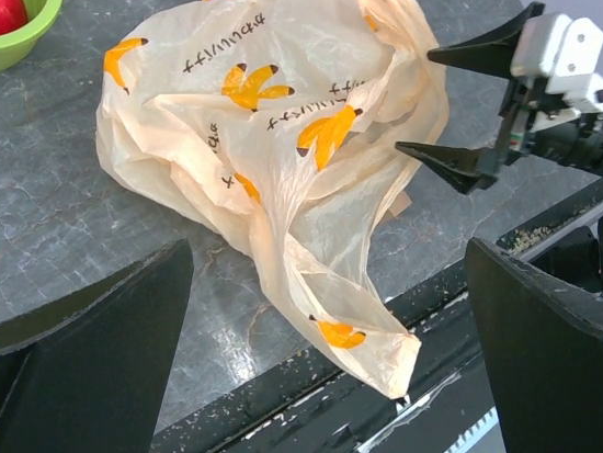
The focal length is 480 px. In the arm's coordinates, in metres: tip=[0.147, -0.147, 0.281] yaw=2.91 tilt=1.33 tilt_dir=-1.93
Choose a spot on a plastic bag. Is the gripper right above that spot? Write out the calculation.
Plastic bag: at (270, 83)
Where the gripper would land: (173, 342)
Offset right in the picture ≈ 0.037 m
Offset up in the picture ≈ 0.197 m
Picture right, in the arm's axes = (cos(yaw), sin(yaw)) = (cos(2.91), sin(2.91)) = (-0.973, 0.230)
Picture up, in the arm's axes = (-sin(yaw), cos(yaw)) = (-0.230, -0.973)
Move = offset right × picture right + offset up × picture up = 0.037 × (-0.973, 0.230) + 0.197 × (-0.230, -0.973) = (-0.081, -0.183) m
Goal = tip + move = (0.147, -0.147) + (-0.081, -0.183) = (0.066, -0.330) m
Distance to move = √((-0.081)² + (-0.183)²) = 0.200 m
Lined up (within 0.02 m)? 0.200 ≥ 0.02, so no
